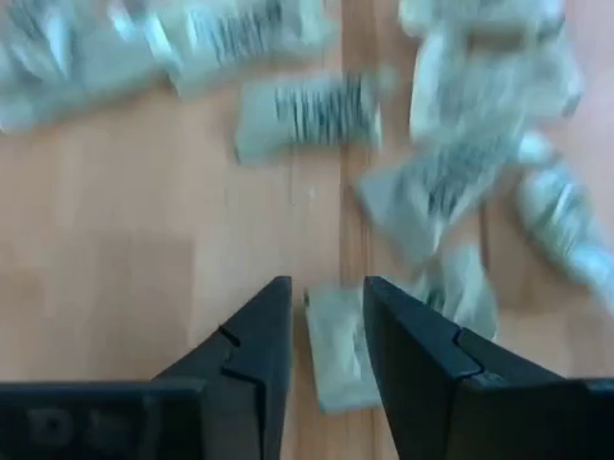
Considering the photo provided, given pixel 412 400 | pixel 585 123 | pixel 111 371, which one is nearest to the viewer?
pixel 412 400

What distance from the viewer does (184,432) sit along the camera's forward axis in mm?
36

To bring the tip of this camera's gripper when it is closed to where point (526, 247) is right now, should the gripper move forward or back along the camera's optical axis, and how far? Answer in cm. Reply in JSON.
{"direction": "forward", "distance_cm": 1.9}

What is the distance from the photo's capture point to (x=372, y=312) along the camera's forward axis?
10.0 cm

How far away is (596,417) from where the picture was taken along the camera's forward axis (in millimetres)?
38

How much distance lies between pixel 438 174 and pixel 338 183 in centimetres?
2.9

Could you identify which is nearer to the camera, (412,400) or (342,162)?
(412,400)

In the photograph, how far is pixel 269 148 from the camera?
12.9 cm

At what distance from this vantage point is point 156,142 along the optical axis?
128 millimetres

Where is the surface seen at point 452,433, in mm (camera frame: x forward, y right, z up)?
(64, 22, -31)

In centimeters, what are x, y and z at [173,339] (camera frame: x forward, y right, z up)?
(11.7, -3.8, -3.1)

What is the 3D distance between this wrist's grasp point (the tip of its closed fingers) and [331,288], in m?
0.013

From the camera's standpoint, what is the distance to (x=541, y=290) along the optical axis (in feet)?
0.413

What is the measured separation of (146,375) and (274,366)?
6.3 cm

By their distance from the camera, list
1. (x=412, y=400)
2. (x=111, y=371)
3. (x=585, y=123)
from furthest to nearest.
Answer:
(x=585, y=123), (x=111, y=371), (x=412, y=400)

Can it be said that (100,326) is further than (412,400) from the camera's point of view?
Yes

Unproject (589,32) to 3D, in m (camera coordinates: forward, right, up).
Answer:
(0.146, 0.098, 0.069)

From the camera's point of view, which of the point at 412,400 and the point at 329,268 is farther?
the point at 329,268

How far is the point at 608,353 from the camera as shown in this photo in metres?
0.123

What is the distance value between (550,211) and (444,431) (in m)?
0.083

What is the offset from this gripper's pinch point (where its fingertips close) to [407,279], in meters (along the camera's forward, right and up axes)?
(0.014, 0.022, 0.003)

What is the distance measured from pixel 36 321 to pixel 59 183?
4.1 cm

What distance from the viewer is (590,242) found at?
0.120 metres

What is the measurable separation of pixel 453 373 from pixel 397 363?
2.3 cm

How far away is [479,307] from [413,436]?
56 mm

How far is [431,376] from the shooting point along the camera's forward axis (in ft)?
0.230

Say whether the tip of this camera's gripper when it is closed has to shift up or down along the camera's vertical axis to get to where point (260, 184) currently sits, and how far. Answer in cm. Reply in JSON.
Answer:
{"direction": "up", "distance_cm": 3.2}
